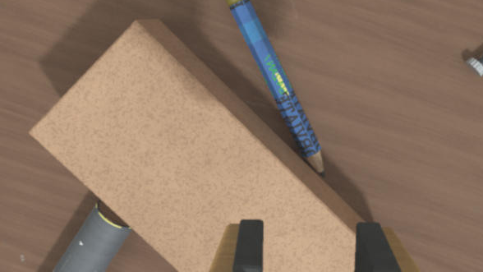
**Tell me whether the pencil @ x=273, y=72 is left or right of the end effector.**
Hmm, left.

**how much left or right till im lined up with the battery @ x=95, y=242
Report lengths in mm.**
91 mm left, more or less.

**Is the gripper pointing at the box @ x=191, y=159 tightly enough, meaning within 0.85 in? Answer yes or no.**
No

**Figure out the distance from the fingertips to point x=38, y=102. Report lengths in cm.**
About 16.5 cm straight-line.

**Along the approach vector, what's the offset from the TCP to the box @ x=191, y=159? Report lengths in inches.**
Approx. 2.6 in.

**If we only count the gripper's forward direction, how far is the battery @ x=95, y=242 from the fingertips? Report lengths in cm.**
I'd say 8.4 cm.

